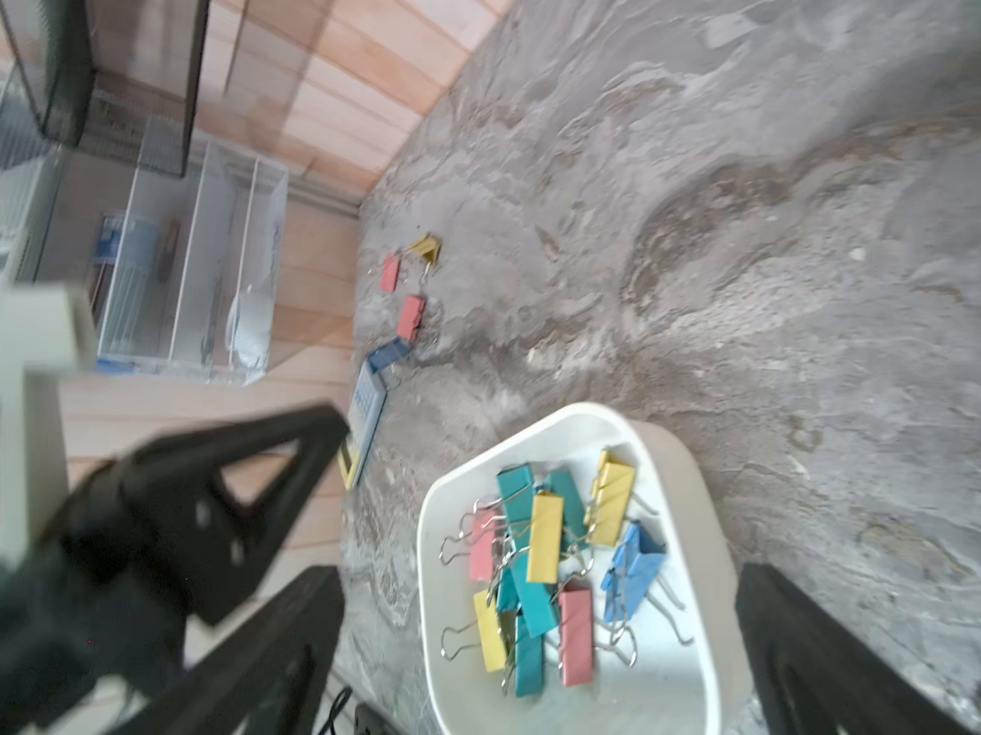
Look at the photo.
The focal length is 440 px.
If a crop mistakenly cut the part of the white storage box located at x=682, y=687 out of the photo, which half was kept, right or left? left
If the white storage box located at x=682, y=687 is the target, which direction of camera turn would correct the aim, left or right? right
